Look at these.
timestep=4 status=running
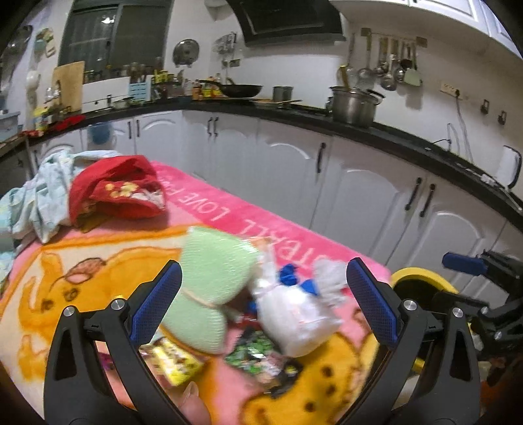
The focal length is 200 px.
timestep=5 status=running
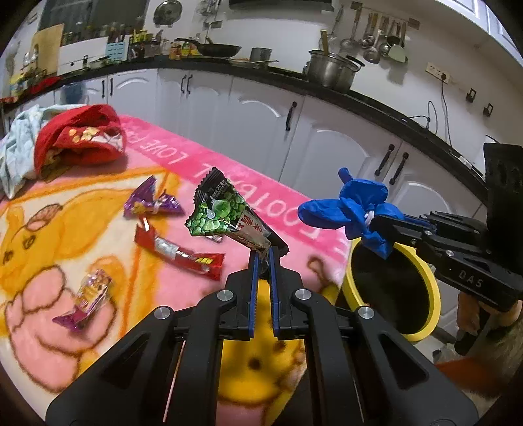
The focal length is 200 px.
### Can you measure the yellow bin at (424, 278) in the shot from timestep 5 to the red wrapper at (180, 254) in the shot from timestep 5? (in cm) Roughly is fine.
50

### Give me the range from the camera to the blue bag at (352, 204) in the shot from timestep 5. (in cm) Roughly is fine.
14

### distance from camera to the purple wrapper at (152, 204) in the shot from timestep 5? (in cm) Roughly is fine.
23

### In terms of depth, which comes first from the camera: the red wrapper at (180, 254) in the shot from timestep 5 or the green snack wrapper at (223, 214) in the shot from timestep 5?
green snack wrapper

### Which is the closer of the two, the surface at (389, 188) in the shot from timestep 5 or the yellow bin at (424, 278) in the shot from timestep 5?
yellow bin at (424, 278) in the shot from timestep 5

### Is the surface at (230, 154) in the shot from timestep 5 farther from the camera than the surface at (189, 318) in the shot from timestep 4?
yes

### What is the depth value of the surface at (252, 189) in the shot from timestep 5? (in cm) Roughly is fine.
33

